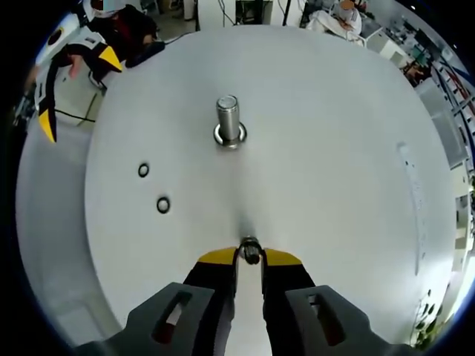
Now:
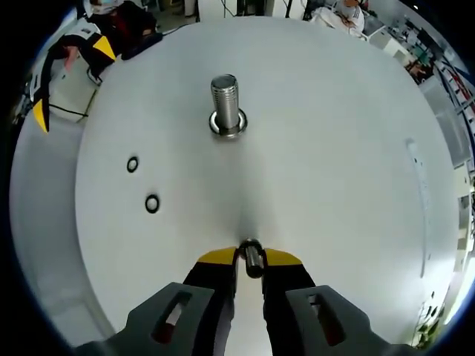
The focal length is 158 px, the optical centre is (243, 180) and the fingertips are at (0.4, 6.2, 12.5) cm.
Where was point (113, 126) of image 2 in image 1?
[122, 133]
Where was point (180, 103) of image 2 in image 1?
[185, 113]
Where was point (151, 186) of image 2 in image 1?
[162, 189]
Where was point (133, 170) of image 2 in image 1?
[144, 175]
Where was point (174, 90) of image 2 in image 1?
[178, 100]
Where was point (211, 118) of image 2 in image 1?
[215, 130]
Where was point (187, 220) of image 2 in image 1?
[194, 221]
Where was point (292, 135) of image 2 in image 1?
[287, 143]
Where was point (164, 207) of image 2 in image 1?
[174, 208]
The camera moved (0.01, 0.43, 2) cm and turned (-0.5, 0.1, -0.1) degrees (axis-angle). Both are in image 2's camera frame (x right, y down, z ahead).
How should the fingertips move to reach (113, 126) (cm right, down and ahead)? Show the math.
Same point in image 1: (122, 133)
Lens distortion: too large to triangulate
Estimated depth ≈ 16.1 cm
Right of the camera ≈ -18.9 cm
Down from the camera ≈ -7.9 cm
From the fingertips = (right, down, depth) - fingertips = (-18.9, -7.9, 16.1) - (0.4, 6.2, 12.5) = (-19.3, -14.1, 3.6) cm
Would closing now pinch that exact spot? no
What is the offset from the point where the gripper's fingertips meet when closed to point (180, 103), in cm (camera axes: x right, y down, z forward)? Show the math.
Same point in image 1: (185, 113)
Lens distortion: too large to triangulate
Estimated depth ≈ 16.7 cm
Right of the camera ≈ -7.8 cm
Down from the camera ≈ -9.6 cm
From the fingertips = (right, down, depth) - fingertips = (-7.8, -9.6, 16.7) - (0.4, 6.2, 12.5) = (-8.2, -15.8, 4.2) cm
Would closing now pinch that exact spot? no
